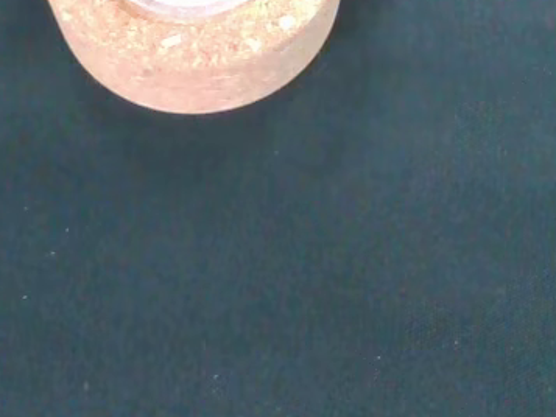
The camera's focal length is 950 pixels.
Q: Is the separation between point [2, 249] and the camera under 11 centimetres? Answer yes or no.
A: No.
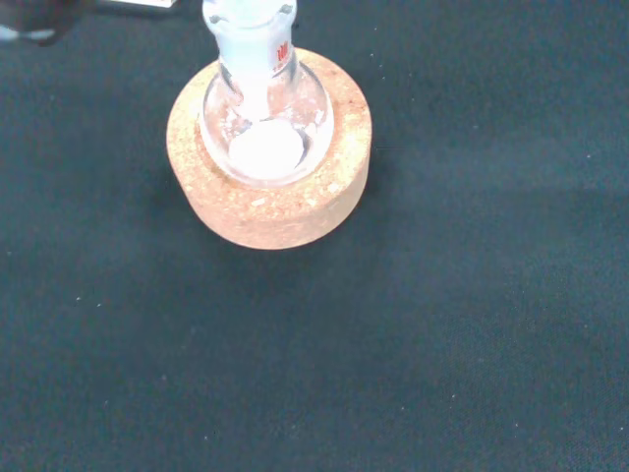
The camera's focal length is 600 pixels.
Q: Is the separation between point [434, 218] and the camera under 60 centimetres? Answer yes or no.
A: Yes.
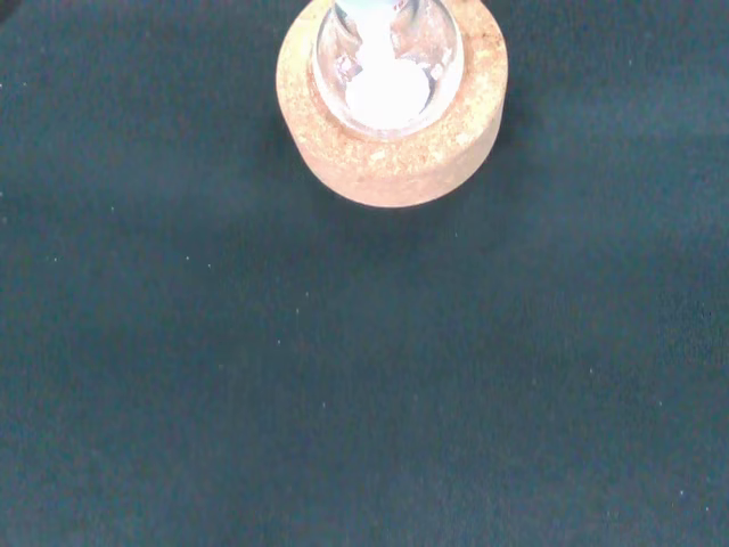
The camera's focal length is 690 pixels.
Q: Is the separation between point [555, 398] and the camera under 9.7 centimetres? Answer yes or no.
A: No.
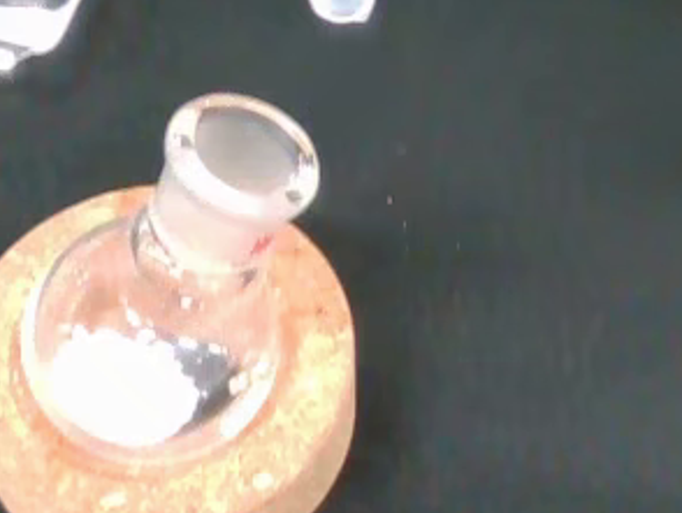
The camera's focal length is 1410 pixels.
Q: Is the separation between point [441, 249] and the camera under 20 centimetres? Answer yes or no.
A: No.
